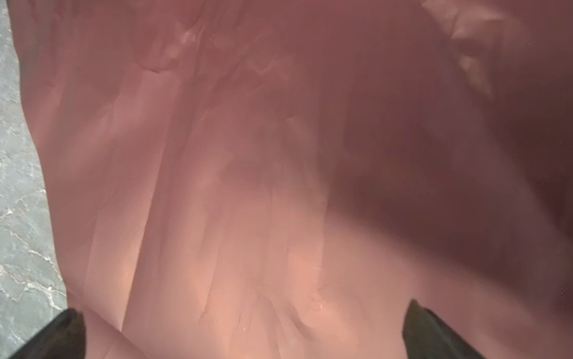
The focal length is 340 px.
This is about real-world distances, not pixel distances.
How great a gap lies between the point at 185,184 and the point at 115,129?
6.4 centimetres

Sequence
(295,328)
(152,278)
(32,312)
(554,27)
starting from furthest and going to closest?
1. (32,312)
2. (152,278)
3. (295,328)
4. (554,27)

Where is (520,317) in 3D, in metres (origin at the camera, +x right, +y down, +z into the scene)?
(0.090, 0.049, 0.156)

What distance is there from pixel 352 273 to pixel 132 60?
177 millimetres

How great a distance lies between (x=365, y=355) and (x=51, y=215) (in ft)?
0.704

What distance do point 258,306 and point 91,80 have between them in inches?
6.94

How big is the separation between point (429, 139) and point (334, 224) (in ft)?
0.186

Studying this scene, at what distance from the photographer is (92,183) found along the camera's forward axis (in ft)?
0.717

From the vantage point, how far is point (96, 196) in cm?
21.7

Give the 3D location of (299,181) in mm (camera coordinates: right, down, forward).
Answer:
(6, 0, 179)

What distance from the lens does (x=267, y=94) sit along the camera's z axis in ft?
0.599

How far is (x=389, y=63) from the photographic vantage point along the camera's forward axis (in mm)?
166

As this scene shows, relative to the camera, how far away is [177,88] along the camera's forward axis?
198 millimetres

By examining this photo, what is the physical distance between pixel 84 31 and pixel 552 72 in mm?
268

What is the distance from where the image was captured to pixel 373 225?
170mm

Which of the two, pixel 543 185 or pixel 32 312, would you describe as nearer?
pixel 543 185

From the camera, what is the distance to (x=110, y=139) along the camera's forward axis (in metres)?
0.214

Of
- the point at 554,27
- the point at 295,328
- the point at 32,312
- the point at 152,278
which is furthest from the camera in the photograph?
the point at 32,312

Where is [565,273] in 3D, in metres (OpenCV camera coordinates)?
(0.105, 0.032, 0.152)

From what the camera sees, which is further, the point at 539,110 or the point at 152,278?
the point at 152,278

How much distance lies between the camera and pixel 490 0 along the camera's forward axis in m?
0.154

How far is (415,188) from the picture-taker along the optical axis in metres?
0.165

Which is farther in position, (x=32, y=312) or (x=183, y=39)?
(x=32, y=312)
